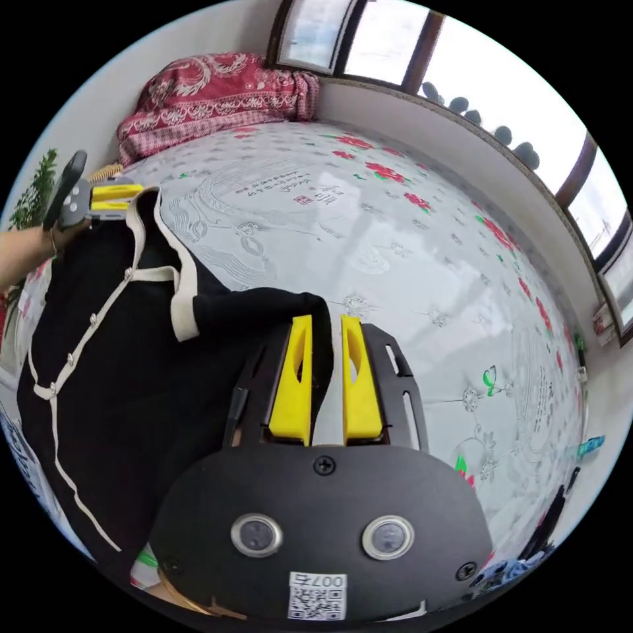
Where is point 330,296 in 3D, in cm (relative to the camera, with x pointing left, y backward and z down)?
(-1.7, -18.6, -2.7)

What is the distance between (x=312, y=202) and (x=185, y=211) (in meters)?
0.20

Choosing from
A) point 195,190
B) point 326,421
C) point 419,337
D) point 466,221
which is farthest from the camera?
point 466,221

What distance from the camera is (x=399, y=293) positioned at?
0.667 ft

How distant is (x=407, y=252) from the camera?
0.24m

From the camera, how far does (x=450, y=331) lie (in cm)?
19.2

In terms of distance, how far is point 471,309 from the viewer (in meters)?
0.22

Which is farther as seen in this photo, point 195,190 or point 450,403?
point 195,190

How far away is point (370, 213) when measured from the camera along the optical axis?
0.27 meters

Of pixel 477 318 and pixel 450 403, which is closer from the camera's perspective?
pixel 450 403

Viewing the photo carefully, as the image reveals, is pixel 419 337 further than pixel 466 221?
No

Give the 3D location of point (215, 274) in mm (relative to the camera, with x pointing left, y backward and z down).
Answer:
(103, -177, -51)

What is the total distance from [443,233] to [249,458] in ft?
1.45

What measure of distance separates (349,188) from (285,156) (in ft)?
0.70

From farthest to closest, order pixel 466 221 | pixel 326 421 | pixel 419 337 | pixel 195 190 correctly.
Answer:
pixel 466 221 → pixel 195 190 → pixel 419 337 → pixel 326 421

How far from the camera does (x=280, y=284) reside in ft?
0.60

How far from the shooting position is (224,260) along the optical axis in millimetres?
187

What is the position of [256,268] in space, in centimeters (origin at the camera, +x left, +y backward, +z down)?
(6.1, -18.8, -5.9)

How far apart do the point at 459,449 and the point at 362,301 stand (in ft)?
0.63

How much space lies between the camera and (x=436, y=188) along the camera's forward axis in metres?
0.45

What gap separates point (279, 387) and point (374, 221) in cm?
29.2

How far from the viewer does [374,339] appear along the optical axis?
9.5 centimetres

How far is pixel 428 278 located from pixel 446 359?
115 mm
